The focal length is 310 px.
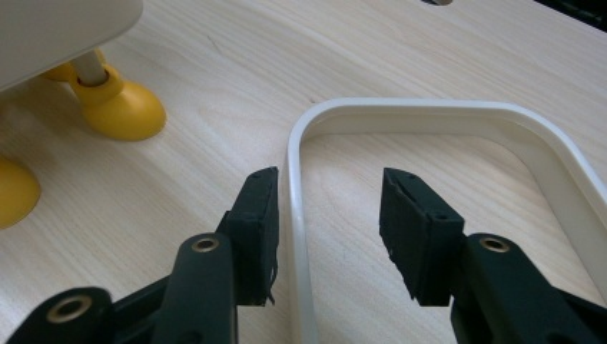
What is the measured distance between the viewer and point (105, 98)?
0.17 metres

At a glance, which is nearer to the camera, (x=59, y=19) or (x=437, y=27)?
(x=59, y=19)

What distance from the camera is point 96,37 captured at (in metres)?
0.12

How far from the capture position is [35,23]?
98 mm

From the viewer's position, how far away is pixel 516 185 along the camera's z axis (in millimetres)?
201

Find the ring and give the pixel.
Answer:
(435, 113)

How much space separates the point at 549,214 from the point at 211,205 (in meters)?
0.20

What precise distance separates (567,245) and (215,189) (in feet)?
0.68

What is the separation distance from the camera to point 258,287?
76 mm

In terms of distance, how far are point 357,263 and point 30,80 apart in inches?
8.96

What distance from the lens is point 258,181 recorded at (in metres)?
0.09

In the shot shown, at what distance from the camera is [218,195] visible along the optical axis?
171 millimetres

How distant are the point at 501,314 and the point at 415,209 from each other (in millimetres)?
31

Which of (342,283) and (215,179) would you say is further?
(215,179)

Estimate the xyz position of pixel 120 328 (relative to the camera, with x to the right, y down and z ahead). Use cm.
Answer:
(-3.4, 3.0, 5.8)

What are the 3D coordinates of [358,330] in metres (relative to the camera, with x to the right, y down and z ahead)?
(0.026, 0.074, 0.144)

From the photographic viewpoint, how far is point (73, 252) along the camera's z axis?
0.15 meters

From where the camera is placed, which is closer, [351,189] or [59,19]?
[59,19]
